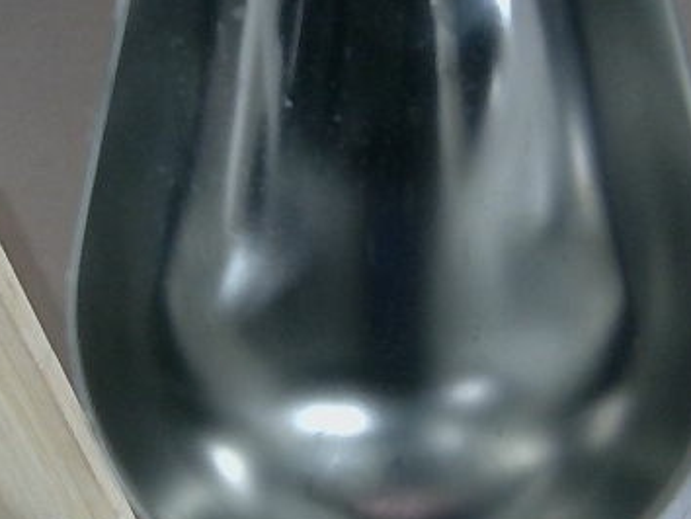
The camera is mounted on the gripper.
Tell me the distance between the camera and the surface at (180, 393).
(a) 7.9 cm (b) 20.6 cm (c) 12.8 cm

c

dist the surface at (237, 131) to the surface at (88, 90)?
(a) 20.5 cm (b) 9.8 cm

a

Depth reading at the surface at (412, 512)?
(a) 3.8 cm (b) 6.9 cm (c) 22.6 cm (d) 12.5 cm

d

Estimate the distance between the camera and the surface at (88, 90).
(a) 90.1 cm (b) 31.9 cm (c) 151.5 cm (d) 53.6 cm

b

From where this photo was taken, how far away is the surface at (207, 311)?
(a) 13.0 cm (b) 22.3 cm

a

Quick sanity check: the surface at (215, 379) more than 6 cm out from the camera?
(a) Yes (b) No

a

